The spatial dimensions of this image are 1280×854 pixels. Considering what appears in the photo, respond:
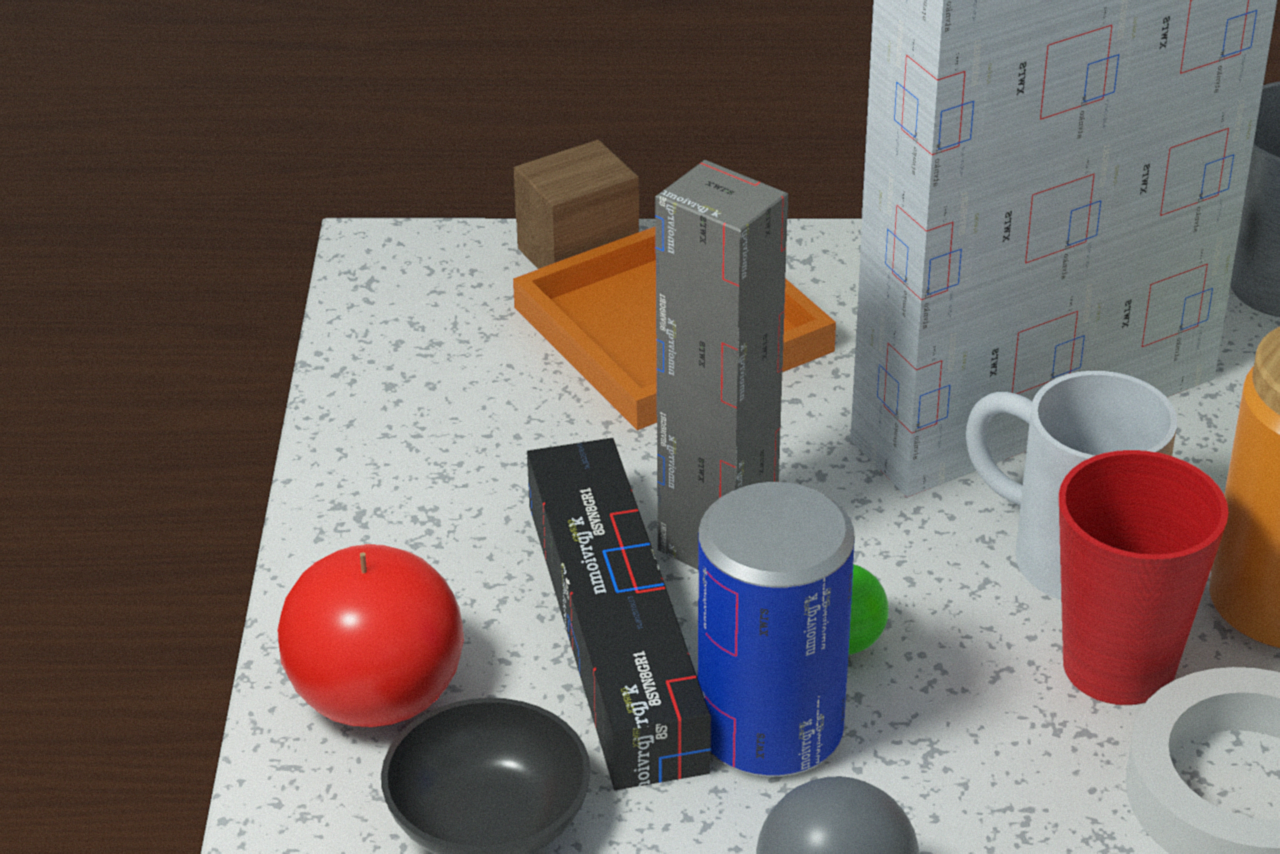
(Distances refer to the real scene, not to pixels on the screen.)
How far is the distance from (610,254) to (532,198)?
0.173ft

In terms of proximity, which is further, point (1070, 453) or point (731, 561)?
point (1070, 453)

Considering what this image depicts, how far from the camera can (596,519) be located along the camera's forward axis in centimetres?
123.5

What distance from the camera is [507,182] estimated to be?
2.745 meters

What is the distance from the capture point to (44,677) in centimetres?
217.5

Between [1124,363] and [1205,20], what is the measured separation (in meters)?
0.195

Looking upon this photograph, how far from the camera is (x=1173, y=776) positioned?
1122 mm

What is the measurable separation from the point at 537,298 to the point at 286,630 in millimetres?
314

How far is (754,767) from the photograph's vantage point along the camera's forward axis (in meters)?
1.149

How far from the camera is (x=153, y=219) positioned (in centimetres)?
269.8

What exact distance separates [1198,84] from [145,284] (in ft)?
5.139

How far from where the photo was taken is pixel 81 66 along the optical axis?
2935 mm

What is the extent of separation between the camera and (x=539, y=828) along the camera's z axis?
1.128 metres

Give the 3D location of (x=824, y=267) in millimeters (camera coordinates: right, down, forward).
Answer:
(103, -89, 1458)

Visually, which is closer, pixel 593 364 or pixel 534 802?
pixel 534 802

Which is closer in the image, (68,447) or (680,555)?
(680,555)

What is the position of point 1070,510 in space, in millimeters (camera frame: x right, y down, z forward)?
(193, 37, 1169)

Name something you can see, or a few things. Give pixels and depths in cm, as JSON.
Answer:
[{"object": "can", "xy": [774, 626], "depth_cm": 109.4}, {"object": "block", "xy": [574, 203], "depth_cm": 141.7}]
